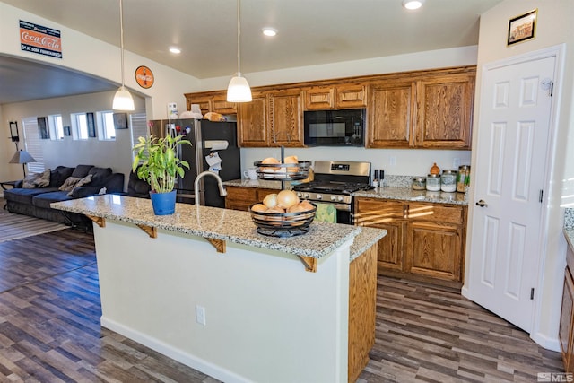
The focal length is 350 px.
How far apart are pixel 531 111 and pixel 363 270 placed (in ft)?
5.72

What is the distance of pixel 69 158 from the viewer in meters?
8.15

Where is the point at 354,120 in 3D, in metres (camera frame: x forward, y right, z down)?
(4.04, 0.77, -0.81)

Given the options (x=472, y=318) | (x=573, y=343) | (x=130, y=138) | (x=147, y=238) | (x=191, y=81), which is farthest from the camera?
(x=130, y=138)

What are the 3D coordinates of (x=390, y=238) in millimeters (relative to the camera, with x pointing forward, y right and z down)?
(3746, 1096, 494)

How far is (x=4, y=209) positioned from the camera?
7.78 meters

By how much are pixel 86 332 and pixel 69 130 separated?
6612mm

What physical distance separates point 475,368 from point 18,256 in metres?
5.28

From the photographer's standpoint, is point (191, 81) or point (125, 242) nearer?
point (125, 242)

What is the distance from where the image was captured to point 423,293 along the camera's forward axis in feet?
11.2

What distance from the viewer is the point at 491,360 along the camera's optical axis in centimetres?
237

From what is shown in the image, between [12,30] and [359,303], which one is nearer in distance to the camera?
[359,303]

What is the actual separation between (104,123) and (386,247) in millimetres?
6262

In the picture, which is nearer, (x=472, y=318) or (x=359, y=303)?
(x=359, y=303)

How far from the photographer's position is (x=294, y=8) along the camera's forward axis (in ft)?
9.94

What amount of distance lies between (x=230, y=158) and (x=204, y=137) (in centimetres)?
59

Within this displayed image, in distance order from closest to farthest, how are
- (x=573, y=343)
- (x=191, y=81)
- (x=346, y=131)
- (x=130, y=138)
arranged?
(x=573, y=343), (x=346, y=131), (x=191, y=81), (x=130, y=138)

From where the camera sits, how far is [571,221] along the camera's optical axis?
2.40 metres

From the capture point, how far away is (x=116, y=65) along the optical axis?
14.5 feet

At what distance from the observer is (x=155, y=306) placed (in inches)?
99.4

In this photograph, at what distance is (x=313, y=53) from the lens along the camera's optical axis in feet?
13.6

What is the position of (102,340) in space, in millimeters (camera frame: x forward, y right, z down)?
(2688, -1400, 1131)

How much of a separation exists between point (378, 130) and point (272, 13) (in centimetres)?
168
